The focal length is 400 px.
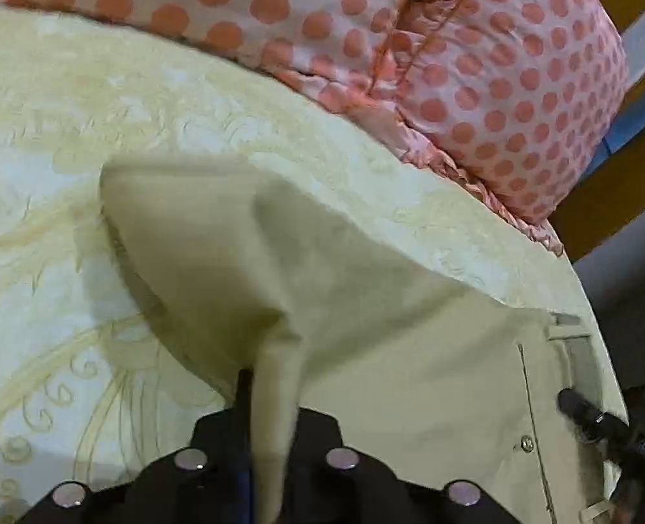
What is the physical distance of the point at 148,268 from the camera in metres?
0.127

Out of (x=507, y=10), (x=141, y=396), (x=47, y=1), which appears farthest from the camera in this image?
(x=507, y=10)

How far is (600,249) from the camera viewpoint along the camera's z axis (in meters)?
1.616

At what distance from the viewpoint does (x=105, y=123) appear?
0.545ft

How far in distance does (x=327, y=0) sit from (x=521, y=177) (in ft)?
1.148

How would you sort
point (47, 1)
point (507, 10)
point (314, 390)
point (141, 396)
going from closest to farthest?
point (141, 396) < point (314, 390) < point (47, 1) < point (507, 10)

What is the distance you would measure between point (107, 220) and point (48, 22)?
0.185m

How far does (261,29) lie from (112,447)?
0.972ft

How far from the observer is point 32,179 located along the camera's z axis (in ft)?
0.413

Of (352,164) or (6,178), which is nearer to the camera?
(6,178)

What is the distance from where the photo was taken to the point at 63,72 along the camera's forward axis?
0.548 feet

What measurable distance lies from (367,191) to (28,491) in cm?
26.7

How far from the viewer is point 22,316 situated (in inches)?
3.90

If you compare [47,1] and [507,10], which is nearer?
[47,1]

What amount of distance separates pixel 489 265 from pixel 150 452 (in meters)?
0.344

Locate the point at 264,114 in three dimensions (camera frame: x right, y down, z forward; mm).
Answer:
(-38, -103, 260)

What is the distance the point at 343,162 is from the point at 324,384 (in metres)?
0.183

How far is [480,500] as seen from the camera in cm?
6.4

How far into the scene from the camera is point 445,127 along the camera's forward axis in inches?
16.40

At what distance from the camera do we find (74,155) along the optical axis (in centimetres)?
14.5

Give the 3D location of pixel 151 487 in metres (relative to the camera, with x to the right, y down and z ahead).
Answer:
(-0.032, 0.044, 0.062)

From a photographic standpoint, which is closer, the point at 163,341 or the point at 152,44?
the point at 163,341

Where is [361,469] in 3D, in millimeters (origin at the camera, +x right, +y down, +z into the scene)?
(9, 43, 74)
